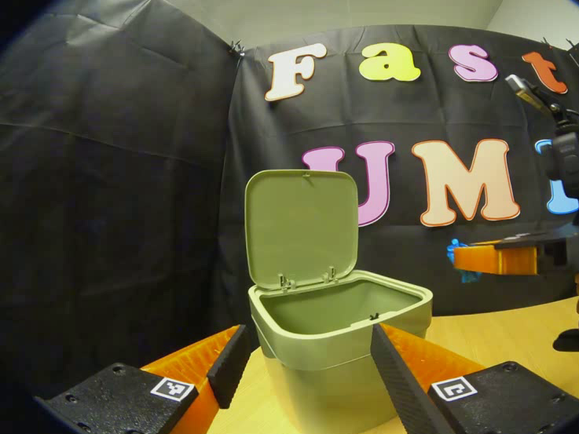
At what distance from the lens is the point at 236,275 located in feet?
2.994

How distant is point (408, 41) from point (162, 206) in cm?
110.8

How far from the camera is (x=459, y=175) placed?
0.609m

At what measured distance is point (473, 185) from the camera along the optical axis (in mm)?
592

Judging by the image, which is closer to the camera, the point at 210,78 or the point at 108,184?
the point at 108,184

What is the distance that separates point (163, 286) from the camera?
615 millimetres

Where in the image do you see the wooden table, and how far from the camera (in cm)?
(502, 340), 37.2 cm

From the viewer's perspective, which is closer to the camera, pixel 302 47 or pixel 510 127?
pixel 510 127

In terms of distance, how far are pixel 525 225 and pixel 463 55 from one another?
746mm

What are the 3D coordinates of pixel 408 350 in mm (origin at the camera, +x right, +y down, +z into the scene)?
(57, 76, 96)

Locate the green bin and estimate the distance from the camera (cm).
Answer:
[323,385], 20.6 cm

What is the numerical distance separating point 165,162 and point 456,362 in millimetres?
750

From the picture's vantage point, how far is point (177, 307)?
0.657 m

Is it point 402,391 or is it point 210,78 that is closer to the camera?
point 402,391

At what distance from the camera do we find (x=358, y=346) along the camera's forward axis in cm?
21.2

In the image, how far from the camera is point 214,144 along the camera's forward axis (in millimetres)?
854

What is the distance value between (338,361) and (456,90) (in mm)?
925

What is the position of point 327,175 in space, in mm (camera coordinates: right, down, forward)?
(59, -74, 377)

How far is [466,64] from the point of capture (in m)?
0.567

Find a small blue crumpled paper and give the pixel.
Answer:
(468, 275)
